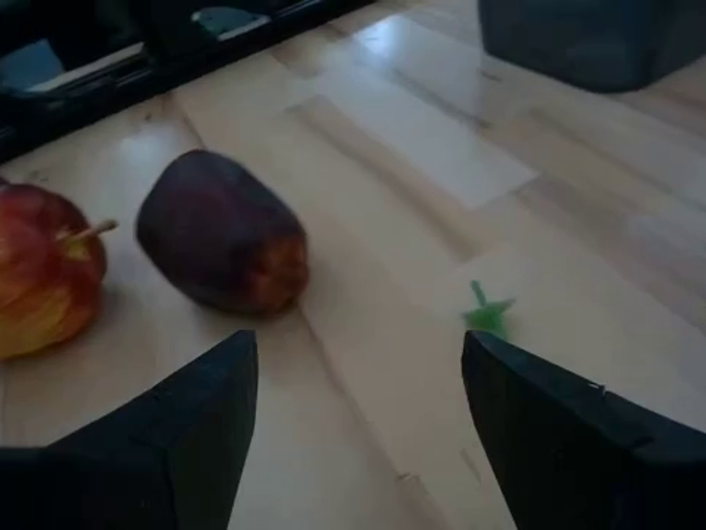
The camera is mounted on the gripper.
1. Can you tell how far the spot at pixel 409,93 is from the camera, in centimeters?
~32.2 cm
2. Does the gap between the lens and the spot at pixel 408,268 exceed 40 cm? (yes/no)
no
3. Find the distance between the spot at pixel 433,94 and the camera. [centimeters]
~31.4 cm
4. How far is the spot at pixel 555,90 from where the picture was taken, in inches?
~11.4 in
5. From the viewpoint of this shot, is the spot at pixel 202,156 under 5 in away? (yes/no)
no
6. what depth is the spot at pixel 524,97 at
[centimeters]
~28.9 cm
